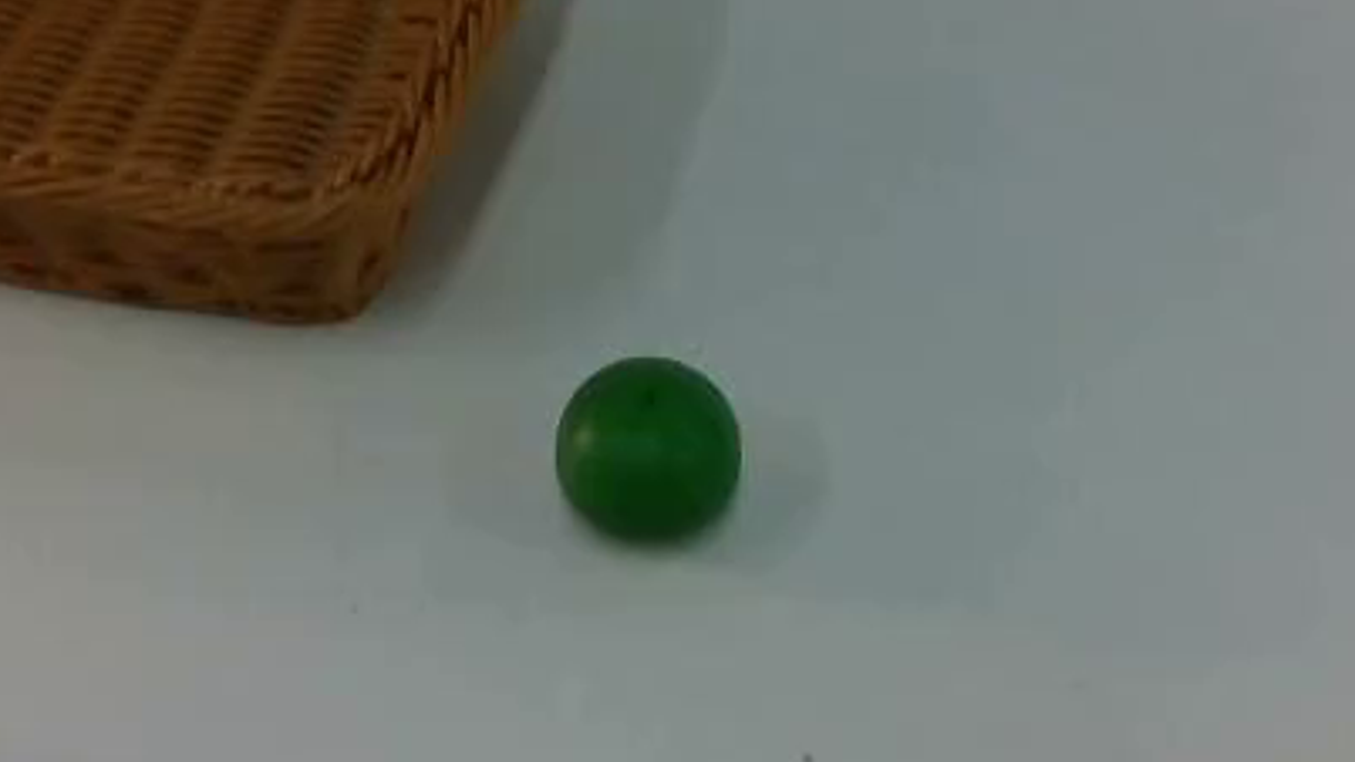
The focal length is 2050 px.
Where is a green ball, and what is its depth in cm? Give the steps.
Pixel: (645, 450)
Opposite edges: (557, 450), (739, 450)
Span in pixels = 739 - 557 = 182 px
True span ≈ 4.1 cm
Distance from the camera = focal length × true span / span in pixels = 2050 × 4.1 / 182 = 46.2 cm
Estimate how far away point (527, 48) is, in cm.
60.3
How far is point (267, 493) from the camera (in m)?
0.497
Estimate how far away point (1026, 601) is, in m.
0.463
